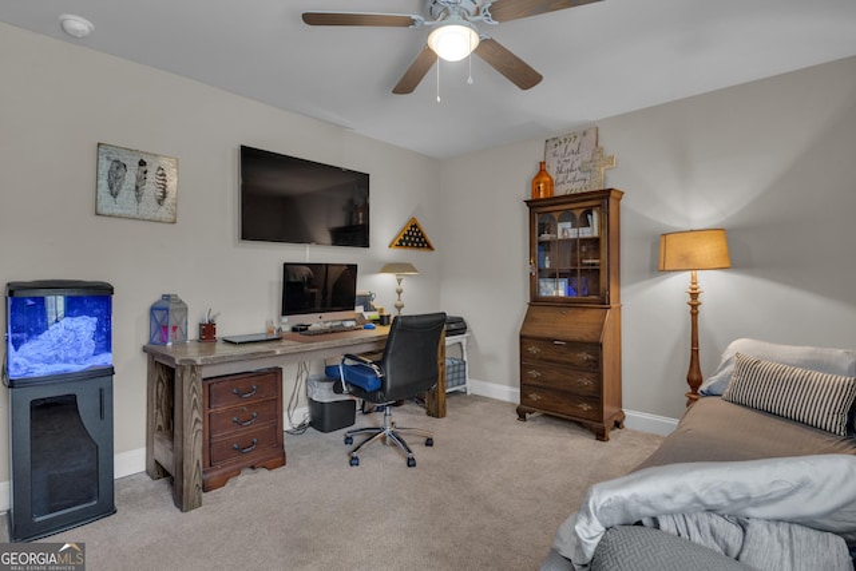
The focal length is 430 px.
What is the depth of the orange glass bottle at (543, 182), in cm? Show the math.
Edges: (542, 160), (542, 198)
Real span ≈ 33.3 cm
Span in the image = 198 - 160 = 38 px
Distance = focal length * real span / span in the image = 430 * 33.3 / 38 = 376.8 cm
